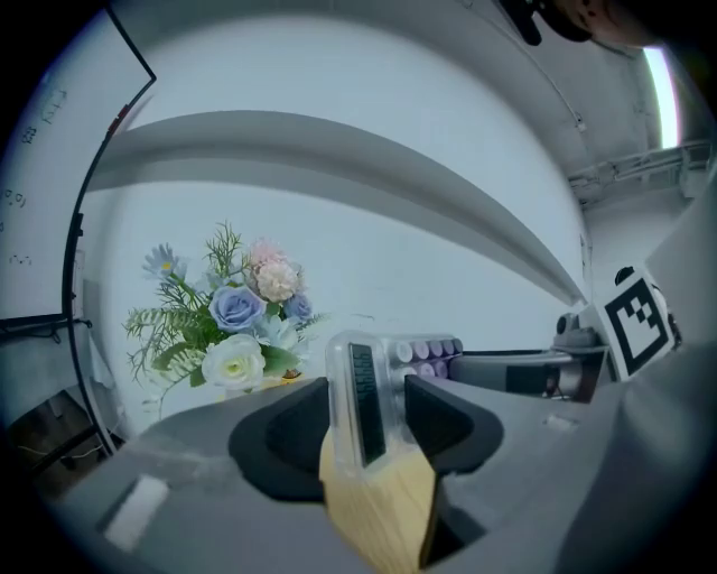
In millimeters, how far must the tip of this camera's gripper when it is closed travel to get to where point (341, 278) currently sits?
401

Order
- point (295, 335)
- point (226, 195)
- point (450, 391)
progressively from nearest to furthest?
point (450, 391)
point (295, 335)
point (226, 195)

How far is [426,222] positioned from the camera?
57.4 centimetres

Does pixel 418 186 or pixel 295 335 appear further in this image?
pixel 418 186

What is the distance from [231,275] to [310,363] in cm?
42.3

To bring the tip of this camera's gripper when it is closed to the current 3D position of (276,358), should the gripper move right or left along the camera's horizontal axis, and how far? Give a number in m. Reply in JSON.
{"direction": "left", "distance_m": 0.086}

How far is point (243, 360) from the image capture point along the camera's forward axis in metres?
0.10

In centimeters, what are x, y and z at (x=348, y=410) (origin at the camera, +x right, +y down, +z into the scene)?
(-0.8, 7.4, 8.9)

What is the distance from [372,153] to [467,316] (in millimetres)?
697

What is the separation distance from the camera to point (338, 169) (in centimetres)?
48.5

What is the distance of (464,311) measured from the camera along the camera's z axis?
0.63 metres

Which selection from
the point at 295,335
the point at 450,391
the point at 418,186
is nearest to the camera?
the point at 450,391

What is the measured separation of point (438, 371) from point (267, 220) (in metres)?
0.53

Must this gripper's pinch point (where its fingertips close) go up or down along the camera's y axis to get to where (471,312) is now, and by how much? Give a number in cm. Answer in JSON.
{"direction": "down", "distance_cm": 4.6}

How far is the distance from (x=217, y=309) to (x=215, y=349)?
29mm

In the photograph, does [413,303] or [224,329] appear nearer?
[224,329]

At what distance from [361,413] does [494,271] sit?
88.7 centimetres

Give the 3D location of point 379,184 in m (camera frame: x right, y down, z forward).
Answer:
(0.060, -0.357, 0.523)

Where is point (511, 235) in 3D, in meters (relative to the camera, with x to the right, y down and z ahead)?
(0.756, -0.267, 0.667)

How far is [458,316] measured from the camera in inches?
24.42

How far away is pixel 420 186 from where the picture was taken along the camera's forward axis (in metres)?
0.54

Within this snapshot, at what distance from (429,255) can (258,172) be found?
639mm

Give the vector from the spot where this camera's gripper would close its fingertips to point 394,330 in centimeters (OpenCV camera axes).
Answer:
(10.2, 8.4, 43.4)

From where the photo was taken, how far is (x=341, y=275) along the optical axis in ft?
1.63

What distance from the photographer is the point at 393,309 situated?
54.3 centimetres

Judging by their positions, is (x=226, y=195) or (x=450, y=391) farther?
(x=226, y=195)

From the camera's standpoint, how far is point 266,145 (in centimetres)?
40.3
